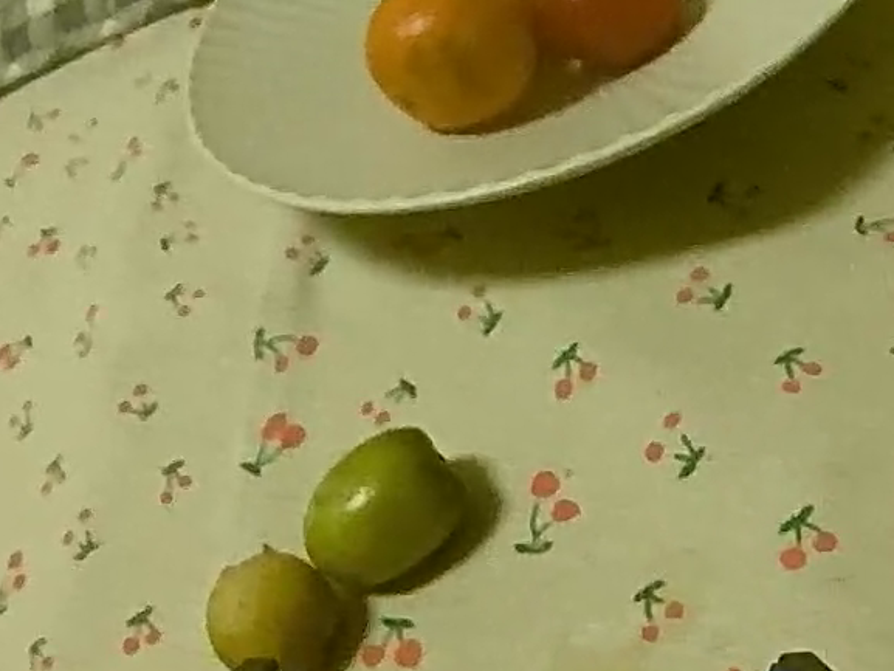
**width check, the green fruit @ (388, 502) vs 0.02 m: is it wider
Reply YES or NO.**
YES.

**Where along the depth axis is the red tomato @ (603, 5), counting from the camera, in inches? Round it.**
11 in.

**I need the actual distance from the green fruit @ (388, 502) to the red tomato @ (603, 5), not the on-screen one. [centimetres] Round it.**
14 cm.

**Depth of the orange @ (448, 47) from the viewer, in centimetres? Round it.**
27 cm.

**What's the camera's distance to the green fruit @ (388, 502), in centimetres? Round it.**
23 cm.

